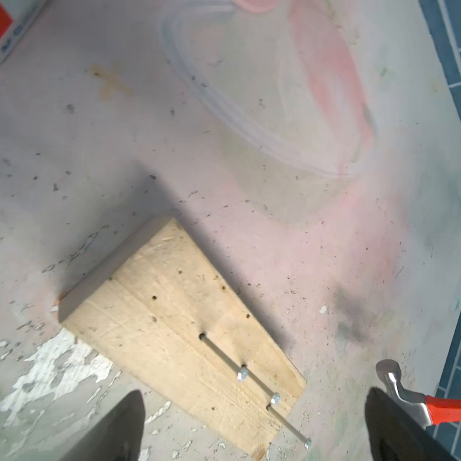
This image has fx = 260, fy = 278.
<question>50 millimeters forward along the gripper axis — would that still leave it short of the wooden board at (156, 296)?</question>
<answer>Yes.</answer>
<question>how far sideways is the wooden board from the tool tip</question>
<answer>Left 58 millimeters.</answer>
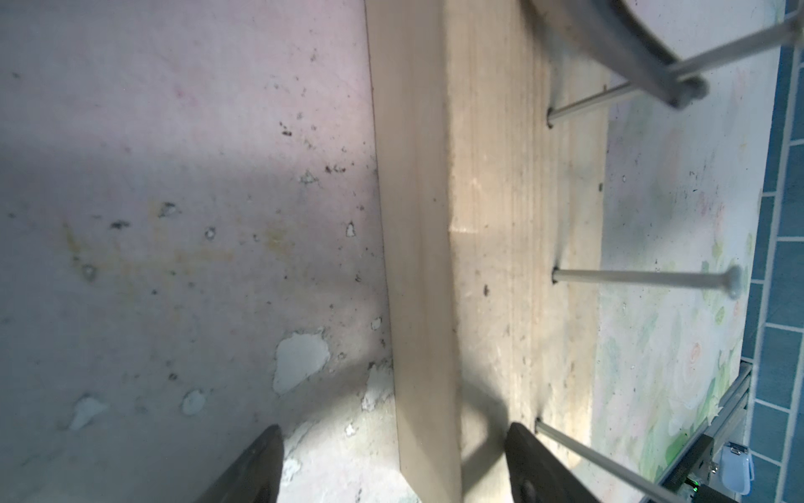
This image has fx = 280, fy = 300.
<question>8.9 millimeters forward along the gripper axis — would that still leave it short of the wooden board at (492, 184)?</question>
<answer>Yes.</answer>
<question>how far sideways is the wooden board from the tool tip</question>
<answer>Right 29 millimeters.</answer>
